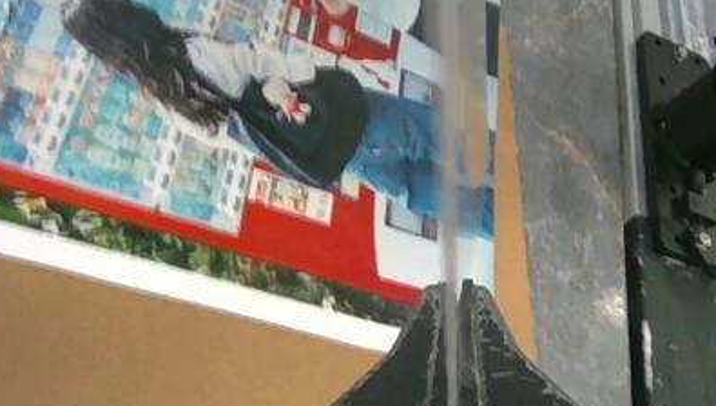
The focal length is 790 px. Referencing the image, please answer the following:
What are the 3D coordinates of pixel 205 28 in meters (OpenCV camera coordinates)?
(-0.078, -0.091, 0.424)

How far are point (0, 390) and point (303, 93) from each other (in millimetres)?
206

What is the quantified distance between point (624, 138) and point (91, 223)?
1.179 feet

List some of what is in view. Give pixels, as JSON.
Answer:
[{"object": "clear pane", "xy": [466, 38]}]

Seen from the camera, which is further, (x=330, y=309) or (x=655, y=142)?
(x=655, y=142)

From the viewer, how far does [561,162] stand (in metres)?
0.504

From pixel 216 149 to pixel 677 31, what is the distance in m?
0.415

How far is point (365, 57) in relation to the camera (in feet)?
1.529

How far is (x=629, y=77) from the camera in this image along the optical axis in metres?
0.569

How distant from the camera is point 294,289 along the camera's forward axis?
0.382 meters

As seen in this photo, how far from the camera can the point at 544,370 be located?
424 mm

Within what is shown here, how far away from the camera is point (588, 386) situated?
1.412 feet

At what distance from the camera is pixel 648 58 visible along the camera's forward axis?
56.9cm

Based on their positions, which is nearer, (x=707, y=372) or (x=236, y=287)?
(x=236, y=287)

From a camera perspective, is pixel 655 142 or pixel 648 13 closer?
pixel 655 142

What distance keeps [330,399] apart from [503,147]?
20.1 centimetres

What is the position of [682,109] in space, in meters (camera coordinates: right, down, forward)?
(0.223, -0.064, 0.515)

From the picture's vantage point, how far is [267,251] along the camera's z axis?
38.5 centimetres
